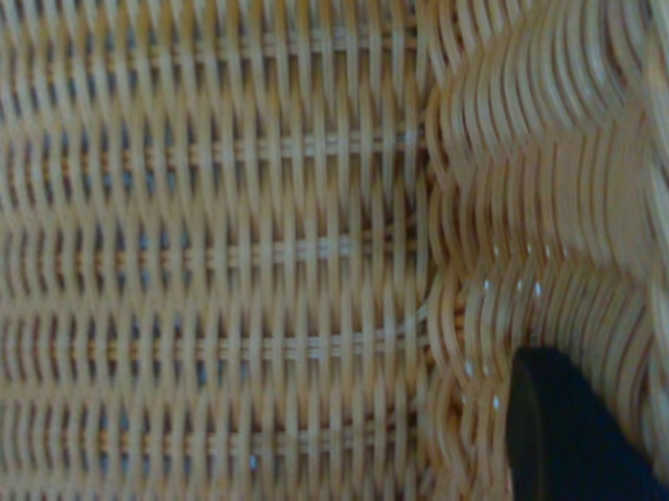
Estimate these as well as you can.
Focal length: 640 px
Query: Taking depth into account, what's the distance between the spot at (65, 25) and the spot at (154, 19)? Measure in centimeters. No need to be exact.
Result: 2
Query: Can you tell how far the spot at (65, 25) is from the camera? Measure in centimeters. No need to be exact.
Result: 15
Query: How far away does the spot at (154, 19) sit from the point where this was shot? Measure in centimeters. No need to be exact.
Result: 15
